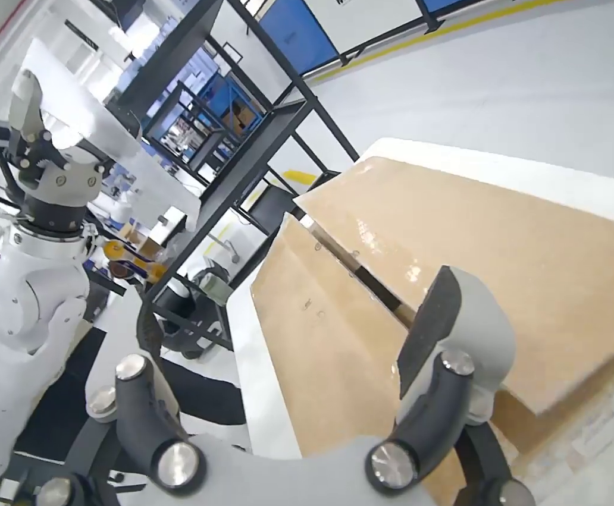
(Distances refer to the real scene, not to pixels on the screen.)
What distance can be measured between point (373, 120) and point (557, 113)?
124.9 centimetres

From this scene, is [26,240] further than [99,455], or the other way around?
[26,240]

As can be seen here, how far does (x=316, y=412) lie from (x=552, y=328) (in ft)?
0.514

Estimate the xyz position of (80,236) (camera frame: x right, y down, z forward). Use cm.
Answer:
(-26.5, -1.6, 31.7)

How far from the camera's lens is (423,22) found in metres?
2.470

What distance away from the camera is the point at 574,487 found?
20.4cm

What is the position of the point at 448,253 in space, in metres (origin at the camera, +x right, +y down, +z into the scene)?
(0.098, 0.003, 0.202)

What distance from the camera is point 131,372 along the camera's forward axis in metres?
0.071

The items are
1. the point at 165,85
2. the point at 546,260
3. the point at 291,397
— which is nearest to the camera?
the point at 546,260

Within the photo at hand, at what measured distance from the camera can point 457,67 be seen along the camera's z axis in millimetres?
1843

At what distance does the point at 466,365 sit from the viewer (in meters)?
0.070

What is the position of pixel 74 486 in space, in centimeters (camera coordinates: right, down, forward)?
(-5.6, 5.6, 6.2)

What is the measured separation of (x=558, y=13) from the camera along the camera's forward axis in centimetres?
146.9

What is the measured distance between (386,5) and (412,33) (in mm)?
352

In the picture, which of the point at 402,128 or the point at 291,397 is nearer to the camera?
the point at 291,397

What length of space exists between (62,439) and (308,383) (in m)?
0.690

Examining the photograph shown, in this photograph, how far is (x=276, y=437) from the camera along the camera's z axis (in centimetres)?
42.0

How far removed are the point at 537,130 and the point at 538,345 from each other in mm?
1446

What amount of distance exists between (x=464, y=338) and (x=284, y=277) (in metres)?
0.257

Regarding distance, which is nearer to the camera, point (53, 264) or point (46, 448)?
point (53, 264)

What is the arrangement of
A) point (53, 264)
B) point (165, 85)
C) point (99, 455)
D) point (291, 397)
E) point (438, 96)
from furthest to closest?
point (438, 96)
point (165, 85)
point (53, 264)
point (291, 397)
point (99, 455)

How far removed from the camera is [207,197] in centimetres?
107.1

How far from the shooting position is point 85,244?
0.332 meters
